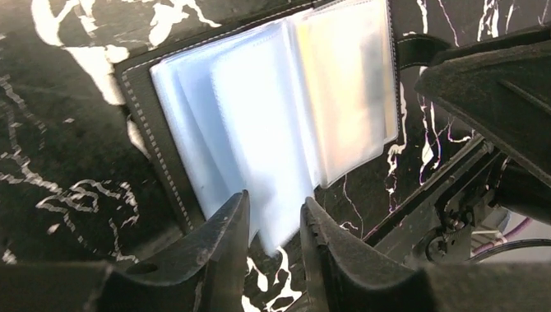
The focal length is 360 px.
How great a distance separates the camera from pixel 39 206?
137mm

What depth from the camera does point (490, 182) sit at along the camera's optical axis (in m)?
0.34

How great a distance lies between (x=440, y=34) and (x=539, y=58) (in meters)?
0.12

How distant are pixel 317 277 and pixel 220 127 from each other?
0.09m

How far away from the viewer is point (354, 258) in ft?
0.27

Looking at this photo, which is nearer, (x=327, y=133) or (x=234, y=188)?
(x=234, y=188)

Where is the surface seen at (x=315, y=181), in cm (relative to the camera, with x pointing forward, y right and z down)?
(20.6, 2.3, 1.5)

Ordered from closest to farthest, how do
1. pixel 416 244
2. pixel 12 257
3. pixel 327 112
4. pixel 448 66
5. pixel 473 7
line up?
pixel 12 257 < pixel 448 66 < pixel 327 112 < pixel 473 7 < pixel 416 244

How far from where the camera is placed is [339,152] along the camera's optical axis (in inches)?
8.25

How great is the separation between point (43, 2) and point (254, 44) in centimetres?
8.0

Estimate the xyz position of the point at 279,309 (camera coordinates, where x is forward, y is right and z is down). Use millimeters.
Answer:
(234, 3, 102)

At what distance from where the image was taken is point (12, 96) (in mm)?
123

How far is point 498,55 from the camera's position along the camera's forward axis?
149 mm

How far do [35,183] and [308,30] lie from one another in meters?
0.14

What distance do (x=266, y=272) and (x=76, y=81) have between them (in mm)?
147

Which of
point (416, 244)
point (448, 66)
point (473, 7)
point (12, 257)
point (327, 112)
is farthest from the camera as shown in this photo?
point (416, 244)

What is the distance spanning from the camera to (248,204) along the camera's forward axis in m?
0.17

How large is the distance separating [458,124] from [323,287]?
0.26 m

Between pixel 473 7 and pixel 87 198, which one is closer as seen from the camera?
pixel 87 198

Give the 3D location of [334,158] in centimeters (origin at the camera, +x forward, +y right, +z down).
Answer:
(20.8, 3.4, 0.1)

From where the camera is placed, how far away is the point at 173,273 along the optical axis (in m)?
0.07

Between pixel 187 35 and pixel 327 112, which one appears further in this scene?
pixel 327 112

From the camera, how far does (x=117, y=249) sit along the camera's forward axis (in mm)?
160
